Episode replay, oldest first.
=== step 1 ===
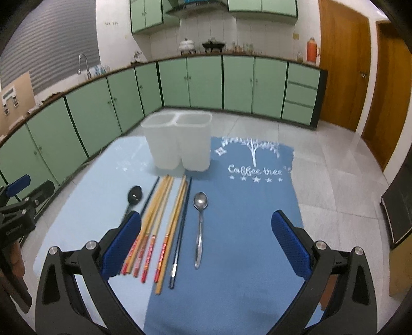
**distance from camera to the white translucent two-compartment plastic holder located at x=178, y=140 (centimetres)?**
33.2 cm.

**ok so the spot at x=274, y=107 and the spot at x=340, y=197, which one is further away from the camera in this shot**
The spot at x=274, y=107.

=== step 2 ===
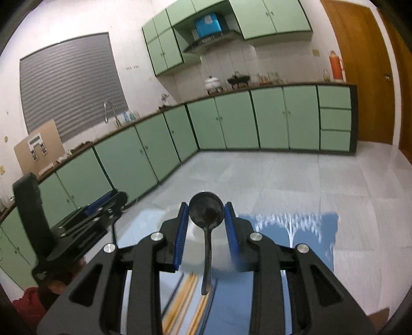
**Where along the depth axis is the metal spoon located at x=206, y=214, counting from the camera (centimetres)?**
12.0 cm.

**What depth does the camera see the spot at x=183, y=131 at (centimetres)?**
210.3 cm.

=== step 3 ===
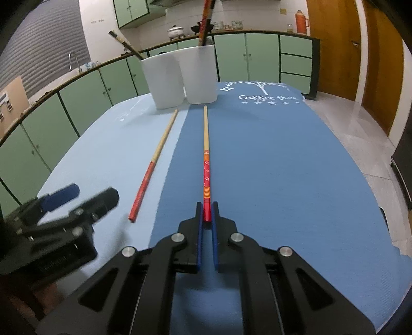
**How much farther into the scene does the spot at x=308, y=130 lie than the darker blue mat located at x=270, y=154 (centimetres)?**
2.7 cm.

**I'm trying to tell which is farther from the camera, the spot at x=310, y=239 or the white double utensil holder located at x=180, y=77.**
The white double utensil holder located at x=180, y=77.

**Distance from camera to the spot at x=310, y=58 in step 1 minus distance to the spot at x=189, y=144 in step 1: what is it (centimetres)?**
81.7 cm.

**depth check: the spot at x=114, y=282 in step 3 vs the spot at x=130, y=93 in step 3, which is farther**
The spot at x=130, y=93 in step 3.

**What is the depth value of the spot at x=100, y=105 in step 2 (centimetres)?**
157.9 cm.

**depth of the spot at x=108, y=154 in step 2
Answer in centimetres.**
128.5 cm.

